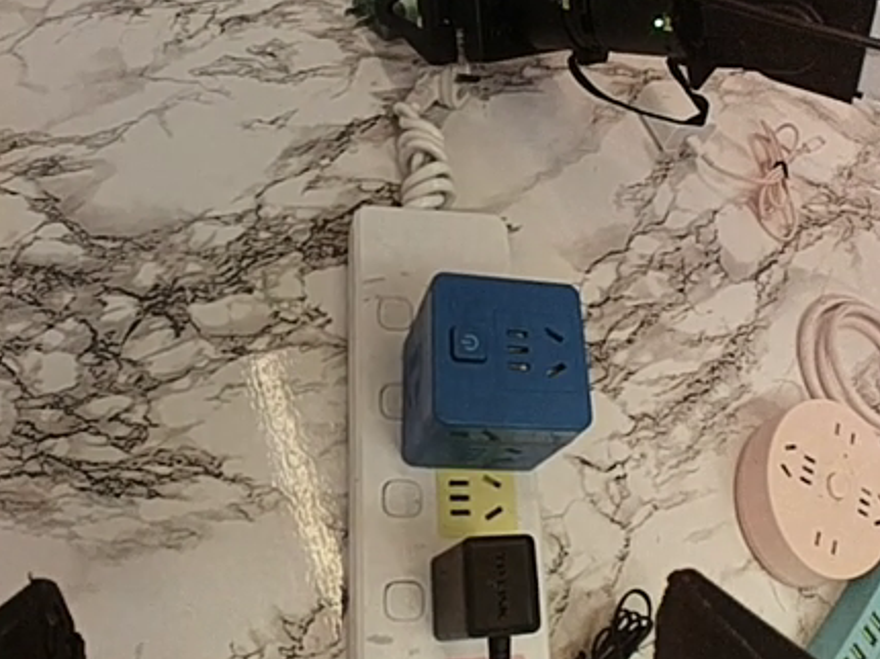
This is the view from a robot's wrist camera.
If the image is revealed gradually from the bottom up, which of the black adapter or the blue cube socket appears last?
The blue cube socket
A gripper heading camera-right to come level with the blue cube socket halts here. Which error is this, stopped short or overshot?
Stopped short
Would pushing the black adapter toward the gripper mean moving it leftward in the camera's view?
Yes
